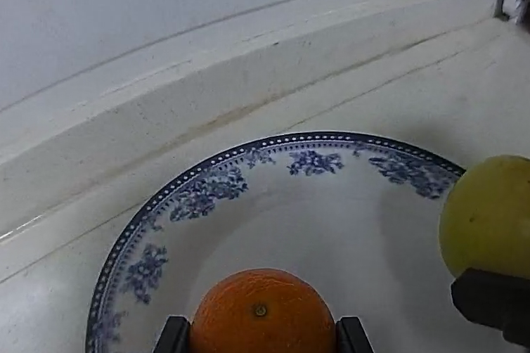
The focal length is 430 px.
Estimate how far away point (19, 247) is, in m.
0.205
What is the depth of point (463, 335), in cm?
17.1
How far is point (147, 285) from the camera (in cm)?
18.1
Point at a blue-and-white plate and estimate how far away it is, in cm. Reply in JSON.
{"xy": [343, 212], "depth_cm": 21.4}
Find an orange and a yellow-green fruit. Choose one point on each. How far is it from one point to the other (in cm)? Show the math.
Orange: at (261, 332), depth ≈ 9.6 cm
Yellow-green fruit: at (507, 214), depth ≈ 11.3 cm
Difference in the image plane ≈ 7.8 cm
Depth difference = 11.3 − 9.6 = 1.7 cm
Total distance = √(difference in the image plane² + depth difference²) = √(7.8² + 1.7²) = 8.0 cm
